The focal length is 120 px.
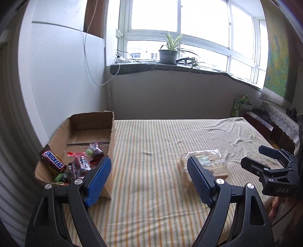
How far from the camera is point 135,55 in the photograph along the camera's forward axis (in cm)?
128.3

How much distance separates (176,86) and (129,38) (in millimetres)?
989

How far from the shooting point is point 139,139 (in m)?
0.34

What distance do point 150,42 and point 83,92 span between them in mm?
1217

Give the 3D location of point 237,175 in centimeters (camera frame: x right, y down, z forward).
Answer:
(22.9, 12.7, 21.9)

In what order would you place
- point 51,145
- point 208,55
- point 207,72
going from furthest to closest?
1. point 208,55
2. point 207,72
3. point 51,145

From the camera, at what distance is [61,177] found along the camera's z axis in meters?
0.18

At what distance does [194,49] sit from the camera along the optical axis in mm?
1245

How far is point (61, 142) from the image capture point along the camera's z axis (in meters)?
0.26

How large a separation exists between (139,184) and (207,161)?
0.504 feet

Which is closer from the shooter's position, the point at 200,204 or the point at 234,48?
the point at 200,204

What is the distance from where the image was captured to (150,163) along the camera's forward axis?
27.1 cm

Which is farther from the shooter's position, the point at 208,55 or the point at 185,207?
the point at 208,55

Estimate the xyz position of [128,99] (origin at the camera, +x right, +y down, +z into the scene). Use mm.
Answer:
(-145, -192, 810)

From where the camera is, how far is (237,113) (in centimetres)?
82.7

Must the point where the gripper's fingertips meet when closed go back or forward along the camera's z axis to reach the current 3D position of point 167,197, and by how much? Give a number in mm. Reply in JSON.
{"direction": "forward", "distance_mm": 64}

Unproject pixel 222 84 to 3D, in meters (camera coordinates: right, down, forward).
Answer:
(0.596, -0.338, 0.768)

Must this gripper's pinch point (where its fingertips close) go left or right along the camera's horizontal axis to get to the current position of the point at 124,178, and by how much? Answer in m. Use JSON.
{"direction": "left", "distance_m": 0.053}

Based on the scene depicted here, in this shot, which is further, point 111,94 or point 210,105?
point 210,105

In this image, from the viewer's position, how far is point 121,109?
0.85 meters

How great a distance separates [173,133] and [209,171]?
0.29 metres

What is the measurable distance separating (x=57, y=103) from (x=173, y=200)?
0.40 metres

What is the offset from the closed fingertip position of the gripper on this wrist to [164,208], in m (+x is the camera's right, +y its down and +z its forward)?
(0.028, 0.114, 0.043)

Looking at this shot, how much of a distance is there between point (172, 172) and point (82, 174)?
0.631ft

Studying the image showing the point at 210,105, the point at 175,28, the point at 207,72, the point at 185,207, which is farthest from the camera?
the point at 175,28

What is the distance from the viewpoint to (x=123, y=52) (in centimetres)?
119.3

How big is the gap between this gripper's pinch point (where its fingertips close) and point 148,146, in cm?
19.1
